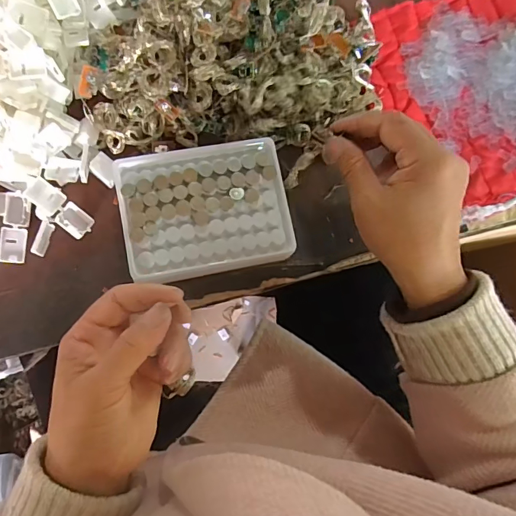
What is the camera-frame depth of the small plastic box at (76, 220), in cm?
34.3
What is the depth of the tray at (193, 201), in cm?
34.3
